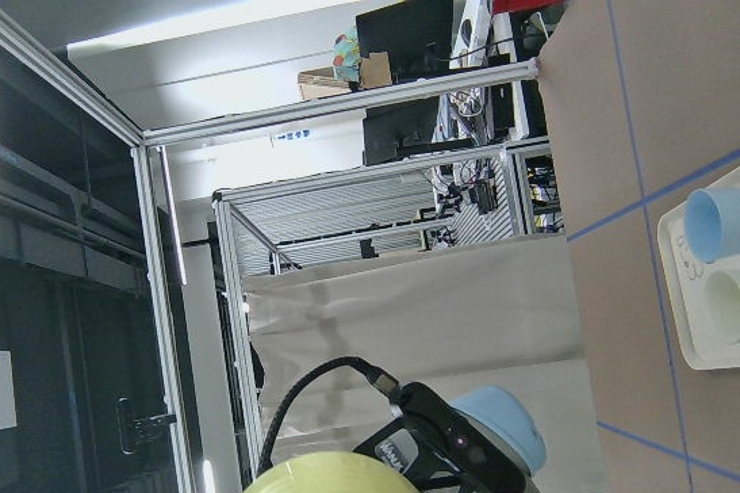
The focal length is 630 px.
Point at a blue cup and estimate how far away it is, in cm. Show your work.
Pixel: (710, 222)
Opposite edges: (712, 188), (712, 262)
Apparent size = 262 − 188 = 74 px
Actual size ≈ 7.6 cm
Depth = focal length × actual size ÷ apparent size = 630 × 7.6 ÷ 74 = 64.7 cm
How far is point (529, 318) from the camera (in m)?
1.921
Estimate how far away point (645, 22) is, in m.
0.873
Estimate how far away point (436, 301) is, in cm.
195.4
